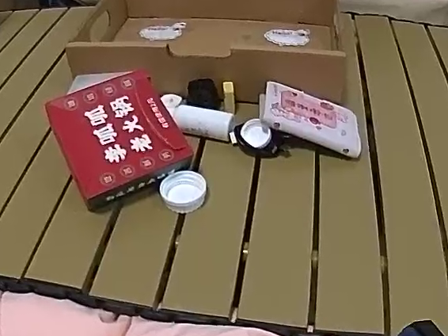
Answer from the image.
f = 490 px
**If the pink-printed packet seen at <313, 117> were turned to face the white tube, would it be facing to the right or left in the photo?**
left

**From the camera's view, to catch the white lid before it topples sideways into the pink-printed packet seen at <313, 117>, put the support on its right or left side?**
right

